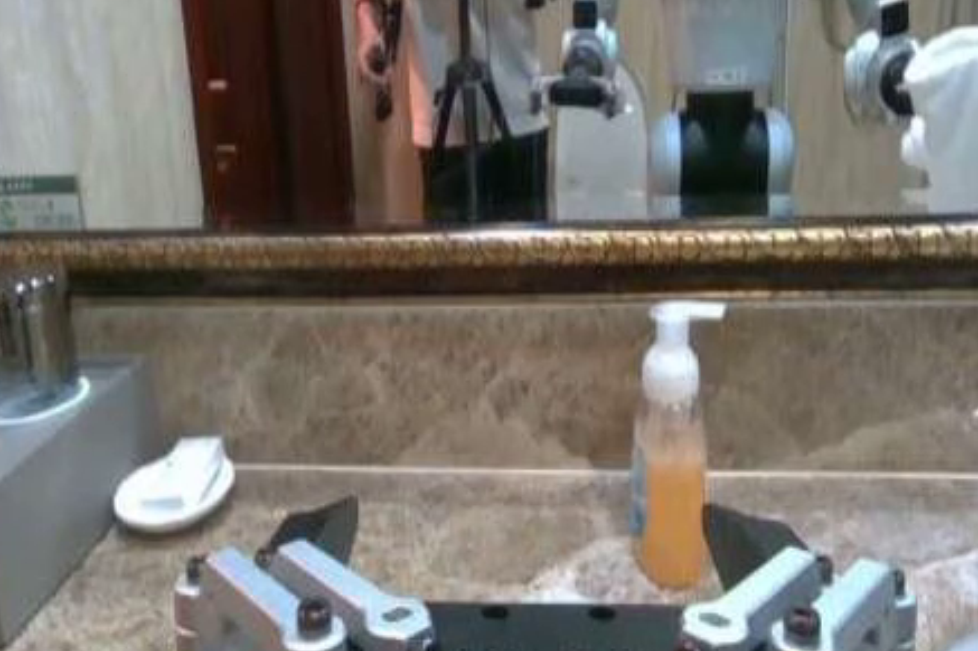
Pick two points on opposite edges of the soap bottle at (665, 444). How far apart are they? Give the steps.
Actual span ~ 4.9 cm
Edges: (635, 442), (704, 448)
Span in the image = sqrt((704 - 635)**2 + (448 - 442)**2) = 69 px
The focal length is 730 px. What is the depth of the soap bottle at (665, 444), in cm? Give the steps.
Depth = focal length * actual span / span in the image = 730 * 4.9 / 69 = 51.8 cm
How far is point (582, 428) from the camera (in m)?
0.647
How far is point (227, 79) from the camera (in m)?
1.941
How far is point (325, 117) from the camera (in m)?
1.989
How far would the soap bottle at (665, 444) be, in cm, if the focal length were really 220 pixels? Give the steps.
Depth = focal length * actual span / span in the image = 220 * 4.9 / 69 = 15.6 cm
